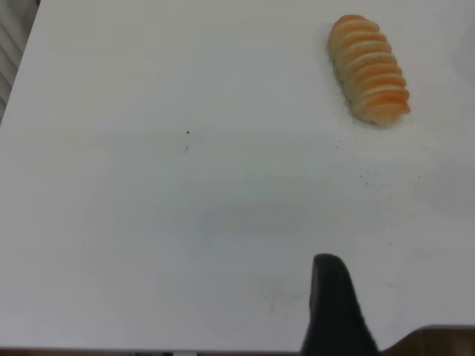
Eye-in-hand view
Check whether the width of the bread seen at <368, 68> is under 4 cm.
No
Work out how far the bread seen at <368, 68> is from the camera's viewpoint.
About 19 in
